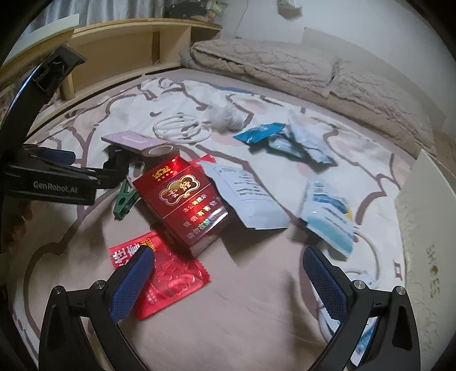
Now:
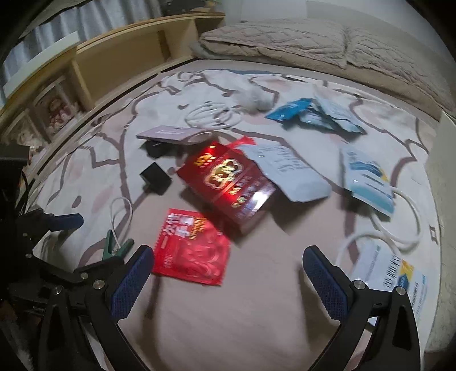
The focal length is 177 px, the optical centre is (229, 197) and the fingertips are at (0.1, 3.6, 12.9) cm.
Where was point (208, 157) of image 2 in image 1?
[166, 171]
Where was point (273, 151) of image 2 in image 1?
[234, 173]
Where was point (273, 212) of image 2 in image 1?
[224, 237]
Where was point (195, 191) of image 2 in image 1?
[148, 204]
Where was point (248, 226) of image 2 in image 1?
[198, 248]
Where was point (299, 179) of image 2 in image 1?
[257, 205]
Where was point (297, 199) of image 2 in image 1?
[252, 226]
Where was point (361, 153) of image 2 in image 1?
[328, 186]
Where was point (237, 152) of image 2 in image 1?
[197, 168]
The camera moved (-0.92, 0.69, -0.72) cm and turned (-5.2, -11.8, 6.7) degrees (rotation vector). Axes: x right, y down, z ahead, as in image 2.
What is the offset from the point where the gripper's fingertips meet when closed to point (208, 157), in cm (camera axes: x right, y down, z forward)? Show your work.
Same point in image 1: (166, 171)
Lens distortion: small
Corrected for the turn = (166, 171) rotated by (5.2, 11.8, -6.7) degrees = (201, 161)
Parallax in x = 201 - 208 = -7 px, too small to triangulate
Depth by eye ~ 16.8 cm
Right of the camera = (x - centre x) * depth / focal length = (208 - 229) * 16.8 / 177 = -2.0 cm
Down from the camera = (y - centre y) * depth / focal length = (157 - 197) * 16.8 / 177 = -3.8 cm
Offset = (right, down, depth) - fingertips = (-2.0, -3.8, 16.8) - (0.1, 3.6, 12.9) = (-2.1, -7.4, 3.9) cm
Would the fingertips close on that exact spot? no
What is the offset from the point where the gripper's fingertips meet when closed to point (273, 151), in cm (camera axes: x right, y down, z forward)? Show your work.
Same point in image 1: (234, 173)
Lens distortion: small
Corrected for the turn = (234, 173) rotated by (5.2, 11.8, -6.7) degrees = (268, 153)
Parallax in x = 268 - 273 = -5 px, too small to triangulate
Depth by eye ~ 16.5 cm
Right of the camera ~ 4.3 cm
Down from the camera ~ -4.4 cm
Offset = (right, down, depth) - fingertips = (4.3, -4.4, 16.5) - (0.1, 3.6, 12.9) = (4.2, -8.0, 3.6) cm
Would the fingertips close on that exact spot? no
